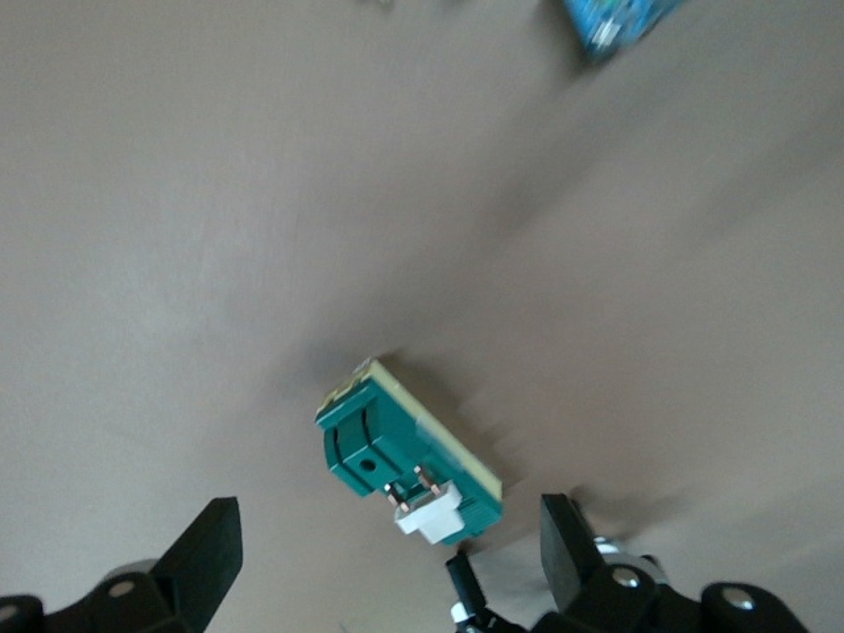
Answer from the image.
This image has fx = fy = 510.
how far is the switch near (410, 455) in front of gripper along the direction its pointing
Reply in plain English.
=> Along where the gripper points, the separation between its tips and the switch near (410, 455) is 10.2 centimeters.
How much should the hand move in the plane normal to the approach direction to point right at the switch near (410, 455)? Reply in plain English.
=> To line the gripper up with the switch near (410, 455) in its own frame, it should move 0.4 centimeters right and 2.4 centimeters down.
